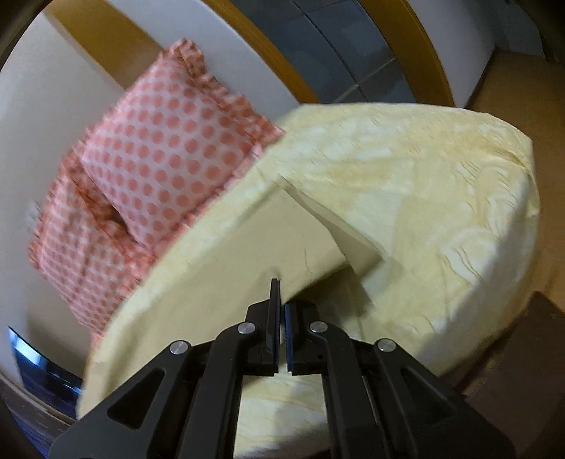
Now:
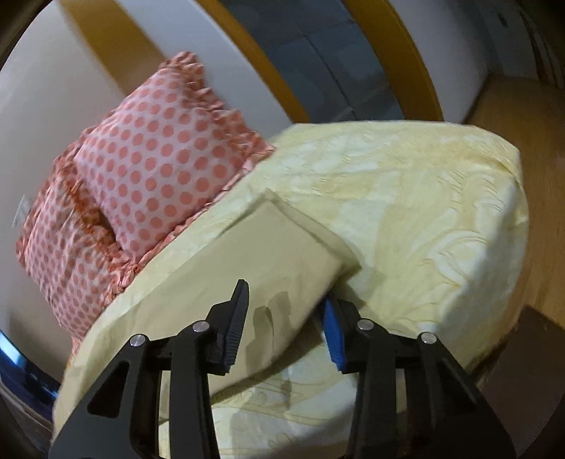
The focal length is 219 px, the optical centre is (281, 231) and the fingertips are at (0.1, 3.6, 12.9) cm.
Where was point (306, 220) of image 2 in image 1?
[322, 211]
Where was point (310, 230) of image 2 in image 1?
[327, 223]
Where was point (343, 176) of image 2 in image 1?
[356, 163]
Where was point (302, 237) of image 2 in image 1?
[320, 228]
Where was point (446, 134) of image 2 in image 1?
[459, 121]
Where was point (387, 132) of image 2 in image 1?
[399, 116]
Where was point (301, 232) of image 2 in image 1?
[318, 224]
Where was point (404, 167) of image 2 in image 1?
[418, 156]
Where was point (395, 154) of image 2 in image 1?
[408, 141]
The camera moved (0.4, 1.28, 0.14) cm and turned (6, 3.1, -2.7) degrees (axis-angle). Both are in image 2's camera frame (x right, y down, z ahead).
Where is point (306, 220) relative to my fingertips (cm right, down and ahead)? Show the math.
Same point in image 1: (322, 211)
Lens distortion: small
With the camera's turn undone = (322, 211) rotated by (-6, -3.1, 2.7) degrees = (310, 236)
Parallax in y = 236 - 220 = 16 px
Pixels from centre = 236 - 231 = 5 px
Depth = (focal length × move down - pixels from centre × move ahead) / parallax = (219 × 1.28 - 5 × 0.14) / 16 = (280.32 - 0.7) / 16 = 279.62 / 16 = 17.5 cm
Right of the camera = (x - centre x) × depth / focal length = (306 - 281) × 17.5 / 219 = 2.0 cm
Down from the camera = (y - centre y) × depth / focal length = (220 - 231) × 17.5 / 219 = -0.9 cm
Offset = (right, down, depth) - fingertips = (2.0, -0.9, 17.5) - (0.1, 3.6, 12.9) = (1.9, -4.5, 4.6) cm
Between the fingers? no
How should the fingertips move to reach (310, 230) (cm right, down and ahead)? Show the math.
Same point in image 1: (327, 223)
Lens distortion: small
With the camera's turn undone = (327, 223) rotated by (-6, -3.1, 2.7) degrees = (315, 248)
Parallax in y = 248 - 230 = 18 px
Pixels from centre = 248 - 231 = 17 px
Depth = (focal length × move down - pixels from centre × move ahead) / parallax = (219 × 1.28 - 17 × 0.14) / 18 = (280.32 - 2.38) / 18 = 277.94 / 18 = 15.4 cm
Right of the camera = (x - centre x) × depth / focal length = (310 - 281) × 15.4 / 219 = 2.0 cm
Down from the camera = (y - centre y) × depth / focal length = (230 - 231) × 15.4 / 219 = -0.1 cm
Offset = (right, down, depth) - fingertips = (2.0, -0.1, 15.4) - (0.1, 3.6, 12.9) = (1.9, -3.7, 2.5) cm
Between the fingers? no
